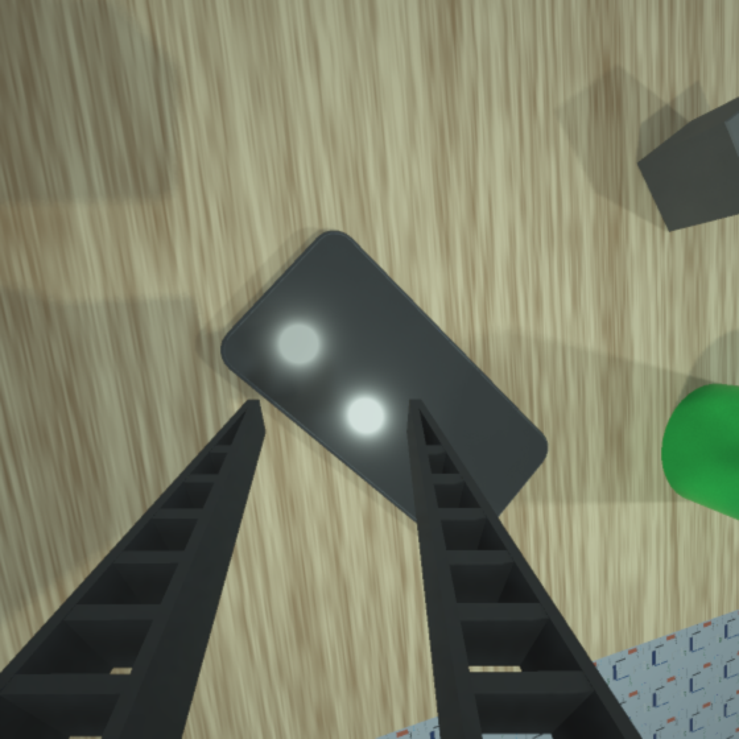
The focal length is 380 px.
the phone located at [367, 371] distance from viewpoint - 0.171 m
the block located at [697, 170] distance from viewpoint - 0.182 m
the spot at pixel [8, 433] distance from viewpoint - 0.148 m
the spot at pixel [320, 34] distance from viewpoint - 0.161 m
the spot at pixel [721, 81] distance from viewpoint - 0.211 m
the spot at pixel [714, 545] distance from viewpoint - 0.244 m
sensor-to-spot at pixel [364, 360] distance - 0.170 m
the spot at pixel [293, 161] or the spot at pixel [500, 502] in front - The spot at pixel [293, 161]
